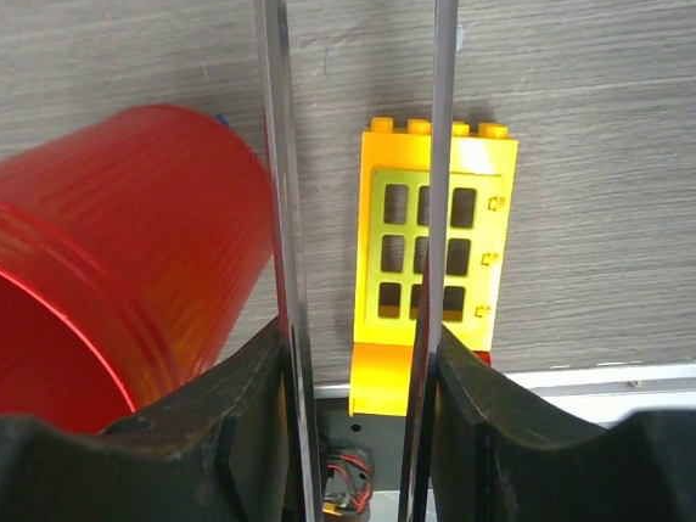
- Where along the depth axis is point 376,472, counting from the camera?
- 0.332 metres.
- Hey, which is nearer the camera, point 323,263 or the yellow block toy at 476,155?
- The yellow block toy at 476,155.
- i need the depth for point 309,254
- 0.277 metres.
